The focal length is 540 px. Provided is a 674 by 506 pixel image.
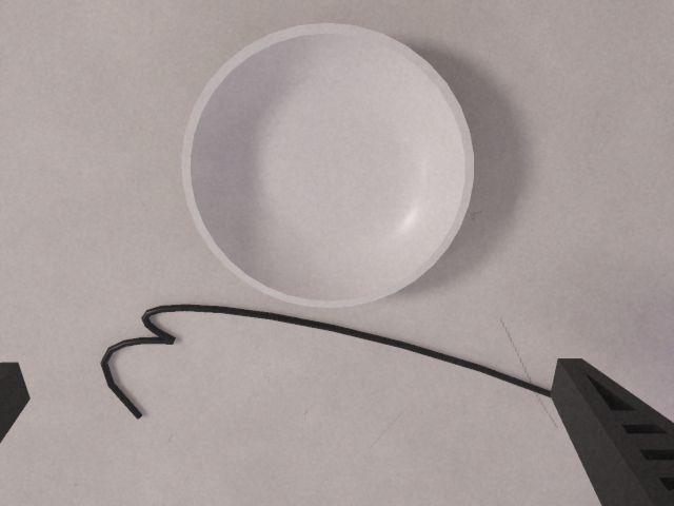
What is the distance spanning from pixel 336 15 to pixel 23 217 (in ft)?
0.472

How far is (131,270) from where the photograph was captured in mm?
223

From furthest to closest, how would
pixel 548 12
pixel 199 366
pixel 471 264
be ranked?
1. pixel 199 366
2. pixel 471 264
3. pixel 548 12

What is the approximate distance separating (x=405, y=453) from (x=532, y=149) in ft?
0.507

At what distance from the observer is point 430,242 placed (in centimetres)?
19.9

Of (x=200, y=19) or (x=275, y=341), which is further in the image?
(x=275, y=341)

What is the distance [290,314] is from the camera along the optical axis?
0.232 metres

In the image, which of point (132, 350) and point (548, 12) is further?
point (132, 350)

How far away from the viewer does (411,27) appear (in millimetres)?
185

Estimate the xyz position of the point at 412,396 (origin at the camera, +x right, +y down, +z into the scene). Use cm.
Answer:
(3.5, 6.6, 24.9)

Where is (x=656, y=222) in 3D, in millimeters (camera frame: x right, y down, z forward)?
(126, -12, 213)

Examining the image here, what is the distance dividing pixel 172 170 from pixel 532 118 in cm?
13.5

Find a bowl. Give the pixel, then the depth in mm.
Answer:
[328,164], 200 mm

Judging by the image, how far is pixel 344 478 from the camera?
270mm

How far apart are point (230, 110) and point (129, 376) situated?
13.4 centimetres

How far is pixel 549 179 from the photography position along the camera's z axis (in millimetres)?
206

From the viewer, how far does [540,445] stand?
0.260 metres

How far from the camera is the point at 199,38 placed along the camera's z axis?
18.7cm
